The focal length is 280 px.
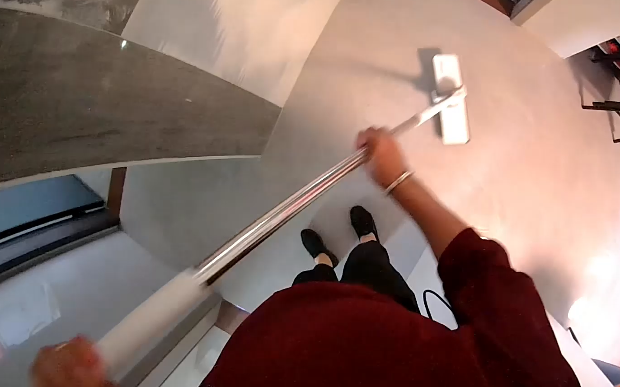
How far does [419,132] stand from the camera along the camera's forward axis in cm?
113.2

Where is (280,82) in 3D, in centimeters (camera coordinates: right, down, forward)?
(-13.5, -47.9, 113.5)

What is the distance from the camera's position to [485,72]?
3.179 feet

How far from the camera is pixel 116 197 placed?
5.370 ft

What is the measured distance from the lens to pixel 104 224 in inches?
65.94

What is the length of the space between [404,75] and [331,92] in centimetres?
35.7

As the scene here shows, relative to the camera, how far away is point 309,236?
1.36 metres

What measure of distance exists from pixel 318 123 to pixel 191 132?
2.430 feet

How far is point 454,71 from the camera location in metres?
0.99

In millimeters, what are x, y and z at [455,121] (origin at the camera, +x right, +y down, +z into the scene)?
(610, -322, 1054)

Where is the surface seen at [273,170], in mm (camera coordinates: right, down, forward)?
(-204, -127, 1531)

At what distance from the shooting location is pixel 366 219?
48.90 inches

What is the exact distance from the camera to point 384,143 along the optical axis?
1.404ft

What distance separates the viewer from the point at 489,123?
103.2 centimetres
